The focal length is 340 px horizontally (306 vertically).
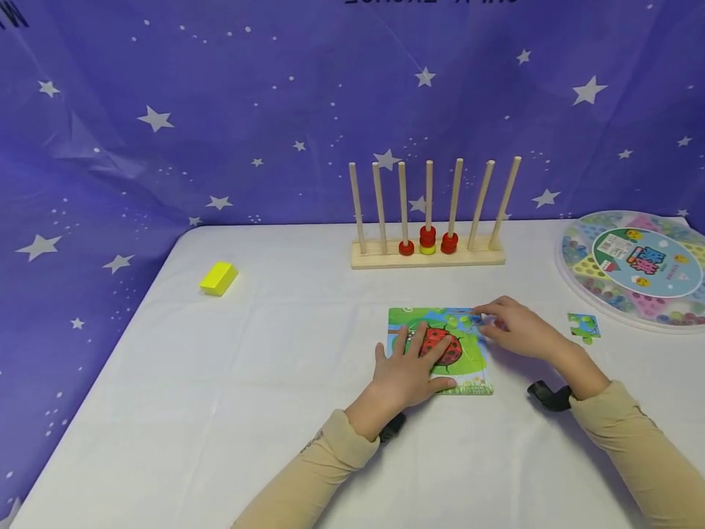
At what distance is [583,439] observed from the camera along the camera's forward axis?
1.285 feet

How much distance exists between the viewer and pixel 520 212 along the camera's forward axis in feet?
2.15

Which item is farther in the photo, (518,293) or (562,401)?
(518,293)

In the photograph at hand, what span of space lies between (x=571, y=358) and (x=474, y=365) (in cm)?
14.3

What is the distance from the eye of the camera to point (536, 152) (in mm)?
550

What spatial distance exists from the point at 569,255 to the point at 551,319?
14.7 cm

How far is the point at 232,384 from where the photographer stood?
1.643 ft

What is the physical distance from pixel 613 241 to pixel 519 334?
0.34m

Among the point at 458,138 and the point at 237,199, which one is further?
the point at 237,199

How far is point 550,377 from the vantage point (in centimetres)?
42.3

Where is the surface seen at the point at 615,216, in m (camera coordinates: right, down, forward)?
(0.514, -0.106, 0.617)

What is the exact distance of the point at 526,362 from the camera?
1.518 feet

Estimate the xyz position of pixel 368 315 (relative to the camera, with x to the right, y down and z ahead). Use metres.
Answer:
(0.026, 0.091, 0.550)

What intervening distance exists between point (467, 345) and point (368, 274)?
0.697ft

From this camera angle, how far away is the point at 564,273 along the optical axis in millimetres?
547

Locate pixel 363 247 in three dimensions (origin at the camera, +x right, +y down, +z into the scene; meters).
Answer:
(0.021, -0.034, 0.616)

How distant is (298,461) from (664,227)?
0.74 m

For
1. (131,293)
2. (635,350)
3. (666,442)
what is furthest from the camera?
(131,293)

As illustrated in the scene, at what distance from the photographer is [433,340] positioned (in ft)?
1.67

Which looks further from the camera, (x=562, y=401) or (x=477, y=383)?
(x=477, y=383)

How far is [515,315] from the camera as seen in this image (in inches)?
16.43

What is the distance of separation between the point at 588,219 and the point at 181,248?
0.80 metres

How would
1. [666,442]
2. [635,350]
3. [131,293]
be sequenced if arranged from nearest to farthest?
1. [666,442]
2. [635,350]
3. [131,293]
